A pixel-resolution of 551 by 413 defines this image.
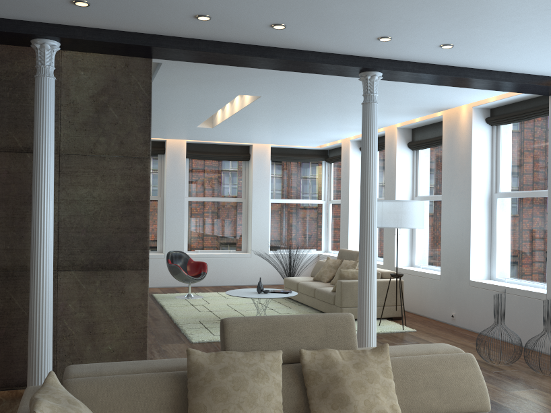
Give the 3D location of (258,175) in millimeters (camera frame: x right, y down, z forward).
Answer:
(-366, -661, 12759)

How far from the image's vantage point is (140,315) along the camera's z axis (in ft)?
17.5

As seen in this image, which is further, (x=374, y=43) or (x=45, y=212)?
(x=374, y=43)

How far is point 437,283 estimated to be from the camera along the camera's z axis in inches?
344

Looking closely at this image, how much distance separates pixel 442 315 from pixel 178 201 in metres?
5.94

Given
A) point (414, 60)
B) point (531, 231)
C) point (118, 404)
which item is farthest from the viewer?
point (531, 231)

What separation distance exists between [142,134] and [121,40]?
0.85 meters

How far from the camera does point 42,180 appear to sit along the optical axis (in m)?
4.83

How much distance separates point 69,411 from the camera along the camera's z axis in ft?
8.06

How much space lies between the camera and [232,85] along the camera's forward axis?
693cm

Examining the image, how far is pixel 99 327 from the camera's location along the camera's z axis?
5240 millimetres

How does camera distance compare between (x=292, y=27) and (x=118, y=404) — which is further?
(x=292, y=27)

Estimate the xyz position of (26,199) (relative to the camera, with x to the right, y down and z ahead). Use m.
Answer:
(-2.11, -0.06, 5.07)

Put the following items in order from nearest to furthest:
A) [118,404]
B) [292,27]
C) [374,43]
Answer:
[118,404], [292,27], [374,43]

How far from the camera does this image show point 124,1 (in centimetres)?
423

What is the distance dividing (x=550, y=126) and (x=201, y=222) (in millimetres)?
7716

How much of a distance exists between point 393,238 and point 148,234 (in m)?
5.60

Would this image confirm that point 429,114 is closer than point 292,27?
No

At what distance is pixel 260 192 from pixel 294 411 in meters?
9.76

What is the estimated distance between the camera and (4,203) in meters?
5.02

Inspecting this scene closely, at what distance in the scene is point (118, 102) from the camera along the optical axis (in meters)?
5.31

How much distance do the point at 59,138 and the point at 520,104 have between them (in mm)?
5554

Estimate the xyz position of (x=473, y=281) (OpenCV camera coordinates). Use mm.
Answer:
(2635, 1002, 7919)
